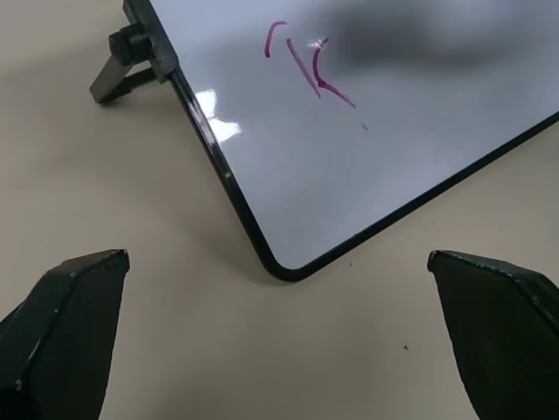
For this image, determine the depth of the drawings located at (315,71). Roughly is fine. Spell it out.
Answer: Twenty centimetres.
Estimate the camera's range to the point at (497,162). Roughly is fine. Spell it out.
Answer: Twenty-four centimetres.
How much distance separates the camera from the point at (254,117)? Roughly is fine. Spell it out.
Answer: Eighteen centimetres.
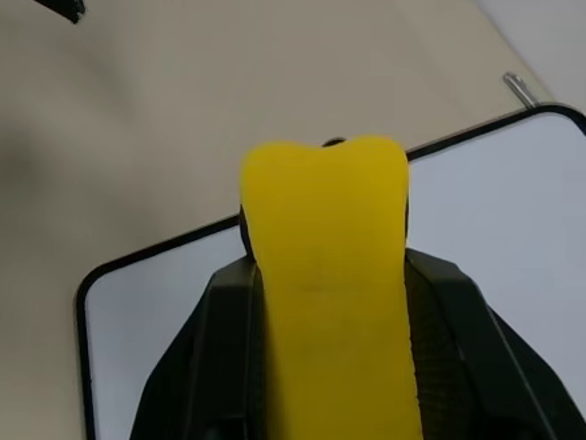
For this image, determine the depth of the point at (361,143). Roughly is fine. Spell it out.
Answer: Ten centimetres.
Estimate the camera's range to the point at (287,244). Roughly is fine. Spell it out.
Answer: Nine centimetres.
How much distance separates the camera from the point at (204,375)? Roughly is fine. Spell it out.
Answer: Seven centimetres.
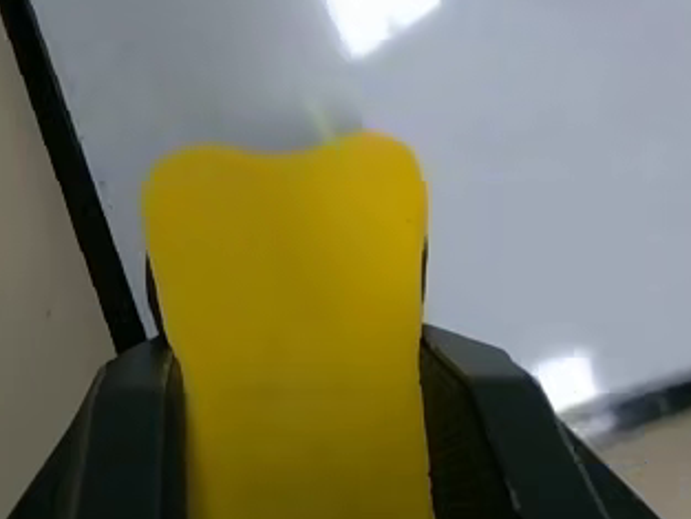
For this image, determine the depth of the yellow eraser located at (292,422). Roughly is fine. Spell it out.
Answer: Nine centimetres.
Estimate the camera's range to the point at (173,422). Roughly is fine. Spell it out.
Answer: Eight centimetres.
How much distance separates the camera from the point at (195,182)? Roughly is fine. Spell it out.
Answer: Nine centimetres.
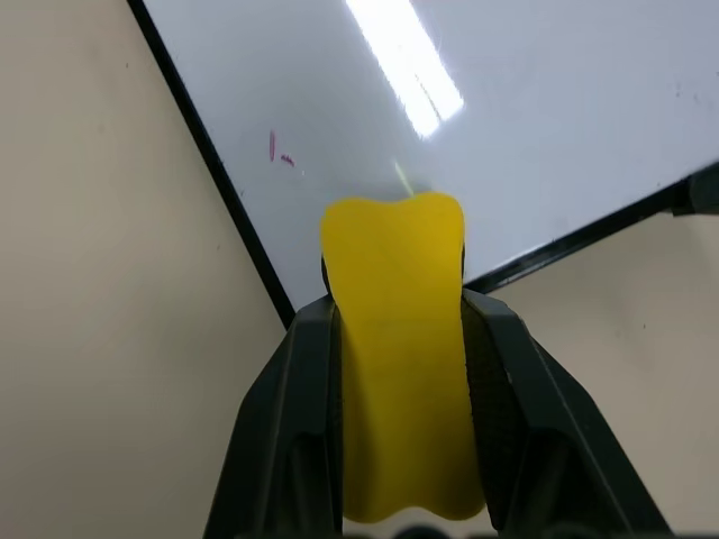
For this image, determine the depth of the eraser located at (396,338). Roughly is fine. Spell it out.
Answer: Nine centimetres.
Estimate the camera's range to the point at (566,411). Roughly is fine. Spell it out.
Answer: Six centimetres.
How much distance separates the camera from the point at (447,72)? Roughly is fine. Spell it out.
Answer: Twelve centimetres.
